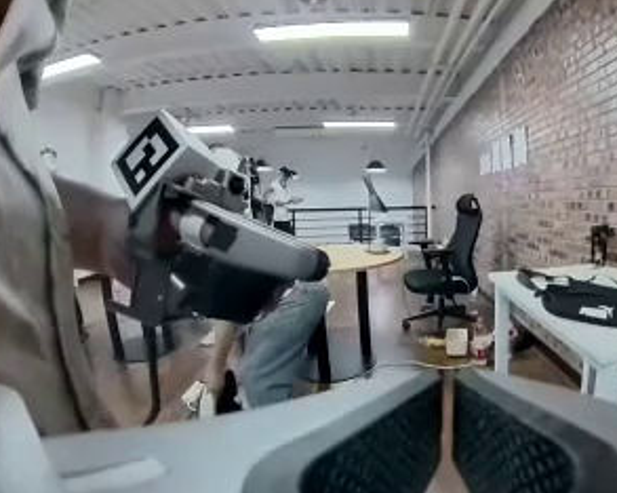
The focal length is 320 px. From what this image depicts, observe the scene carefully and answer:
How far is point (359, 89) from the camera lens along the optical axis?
4.547 meters

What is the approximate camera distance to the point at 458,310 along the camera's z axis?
2455 mm

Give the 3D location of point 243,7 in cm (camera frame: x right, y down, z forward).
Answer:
(-85.3, -234.6, 293.8)

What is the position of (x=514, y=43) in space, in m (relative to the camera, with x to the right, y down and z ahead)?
(1.529, -1.691, 1.884)

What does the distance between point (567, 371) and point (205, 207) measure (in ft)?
6.885

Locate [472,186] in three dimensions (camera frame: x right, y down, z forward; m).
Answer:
(1.919, -0.724, 3.408)

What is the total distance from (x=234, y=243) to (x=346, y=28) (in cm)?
253.4

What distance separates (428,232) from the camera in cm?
484.7

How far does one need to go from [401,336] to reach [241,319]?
2.447m

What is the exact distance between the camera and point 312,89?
4.734m

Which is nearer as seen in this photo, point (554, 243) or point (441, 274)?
point (554, 243)

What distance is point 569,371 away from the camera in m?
1.388

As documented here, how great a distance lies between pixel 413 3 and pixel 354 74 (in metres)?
2.066

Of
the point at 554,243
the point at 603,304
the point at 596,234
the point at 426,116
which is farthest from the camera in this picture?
the point at 426,116

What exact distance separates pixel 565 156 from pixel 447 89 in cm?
292.1

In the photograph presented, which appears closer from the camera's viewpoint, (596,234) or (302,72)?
(596,234)

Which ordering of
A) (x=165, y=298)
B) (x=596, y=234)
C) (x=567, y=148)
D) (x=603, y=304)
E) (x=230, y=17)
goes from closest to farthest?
(x=165, y=298), (x=603, y=304), (x=596, y=234), (x=567, y=148), (x=230, y=17)

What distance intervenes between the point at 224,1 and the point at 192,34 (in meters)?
0.770

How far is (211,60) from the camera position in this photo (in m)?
4.366

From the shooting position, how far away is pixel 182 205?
25.5 centimetres

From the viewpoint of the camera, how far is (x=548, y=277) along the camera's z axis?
98.2 centimetres

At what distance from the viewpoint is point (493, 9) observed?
170.4 centimetres
